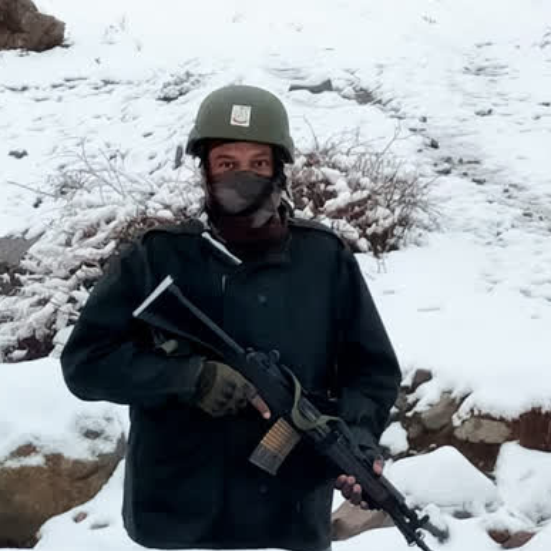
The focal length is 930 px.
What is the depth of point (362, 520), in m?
3.78
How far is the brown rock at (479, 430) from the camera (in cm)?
432.4
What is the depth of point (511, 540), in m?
3.58
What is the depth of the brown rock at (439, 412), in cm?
443.0
